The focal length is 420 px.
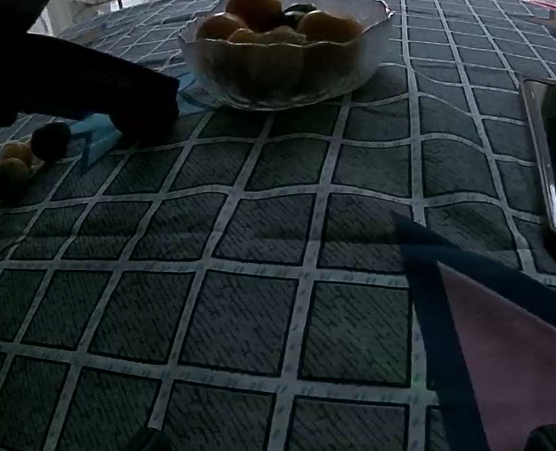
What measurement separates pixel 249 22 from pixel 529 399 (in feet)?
0.817

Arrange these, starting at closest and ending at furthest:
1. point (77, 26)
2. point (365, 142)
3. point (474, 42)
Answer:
point (365, 142), point (474, 42), point (77, 26)

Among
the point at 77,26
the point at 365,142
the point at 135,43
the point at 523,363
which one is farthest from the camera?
the point at 77,26

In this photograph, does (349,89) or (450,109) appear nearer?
(450,109)

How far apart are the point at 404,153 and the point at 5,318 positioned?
0.196 metres

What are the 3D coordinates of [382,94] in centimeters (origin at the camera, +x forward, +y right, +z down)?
(23.1, 5.7, -7.8)

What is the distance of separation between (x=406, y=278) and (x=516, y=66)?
23.9 centimetres

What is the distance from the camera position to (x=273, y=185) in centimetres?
18.2

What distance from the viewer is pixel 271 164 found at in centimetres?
19.4

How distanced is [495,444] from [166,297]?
0.120 m

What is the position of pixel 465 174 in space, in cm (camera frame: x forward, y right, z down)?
(16.5, 7.8, -2.4)

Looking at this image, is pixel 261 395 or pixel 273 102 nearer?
pixel 261 395

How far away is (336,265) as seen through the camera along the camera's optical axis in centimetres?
14.6

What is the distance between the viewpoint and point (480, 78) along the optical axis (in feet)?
0.827

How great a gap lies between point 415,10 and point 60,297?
406 millimetres

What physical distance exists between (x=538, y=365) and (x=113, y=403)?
0.136 meters

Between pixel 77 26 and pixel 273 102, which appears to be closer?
pixel 273 102

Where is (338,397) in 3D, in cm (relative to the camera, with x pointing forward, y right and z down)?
(11.1, 1.7, 4.9)

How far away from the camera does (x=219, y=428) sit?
0.109 m

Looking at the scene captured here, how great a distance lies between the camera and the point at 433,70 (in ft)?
0.856

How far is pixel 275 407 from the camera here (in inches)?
4.38

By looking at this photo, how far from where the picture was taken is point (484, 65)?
0.268m

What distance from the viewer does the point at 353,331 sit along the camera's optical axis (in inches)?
4.92
